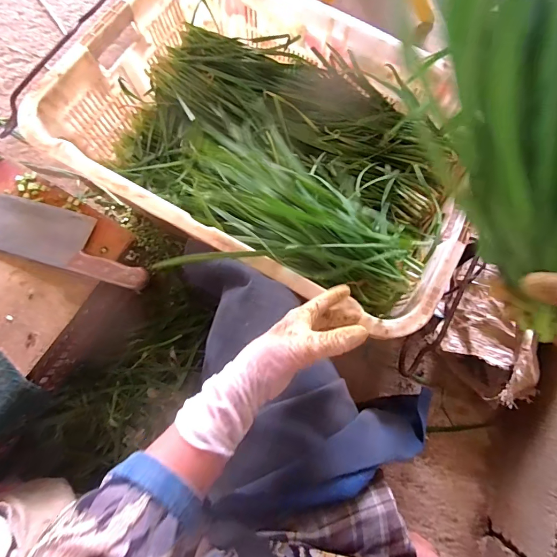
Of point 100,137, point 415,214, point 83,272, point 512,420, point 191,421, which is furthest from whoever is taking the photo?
point 512,420

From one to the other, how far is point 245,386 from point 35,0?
1520 mm

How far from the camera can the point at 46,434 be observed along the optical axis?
0.80 metres

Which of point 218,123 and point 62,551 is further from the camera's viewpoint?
point 218,123

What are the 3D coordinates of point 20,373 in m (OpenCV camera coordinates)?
(-0.356, 0.128, 0.540)

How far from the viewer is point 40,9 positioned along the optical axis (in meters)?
1.15

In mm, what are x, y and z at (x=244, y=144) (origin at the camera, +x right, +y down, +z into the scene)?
(-61, -249, 657)

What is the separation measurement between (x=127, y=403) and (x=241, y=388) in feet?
1.52

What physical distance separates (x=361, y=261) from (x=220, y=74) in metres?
0.51

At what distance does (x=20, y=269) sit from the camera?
0.57 m

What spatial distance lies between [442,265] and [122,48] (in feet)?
2.26

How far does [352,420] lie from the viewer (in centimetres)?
45.6

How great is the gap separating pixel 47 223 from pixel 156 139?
26.1 centimetres

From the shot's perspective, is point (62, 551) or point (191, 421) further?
point (191, 421)

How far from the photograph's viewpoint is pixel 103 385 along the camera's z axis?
0.74m

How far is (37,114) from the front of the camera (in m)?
0.57

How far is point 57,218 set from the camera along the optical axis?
23.03 inches

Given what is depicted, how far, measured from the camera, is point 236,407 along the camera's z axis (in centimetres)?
32.3

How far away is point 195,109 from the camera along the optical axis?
68.9 centimetres

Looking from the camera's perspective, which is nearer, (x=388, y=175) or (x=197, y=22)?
(x=388, y=175)

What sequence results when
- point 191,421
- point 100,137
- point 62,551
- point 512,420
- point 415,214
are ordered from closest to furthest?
point 62,551 → point 191,421 → point 415,214 → point 100,137 → point 512,420

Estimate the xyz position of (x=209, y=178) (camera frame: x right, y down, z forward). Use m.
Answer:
(-0.128, -0.190, 0.677)

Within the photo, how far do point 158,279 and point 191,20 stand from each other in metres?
0.58
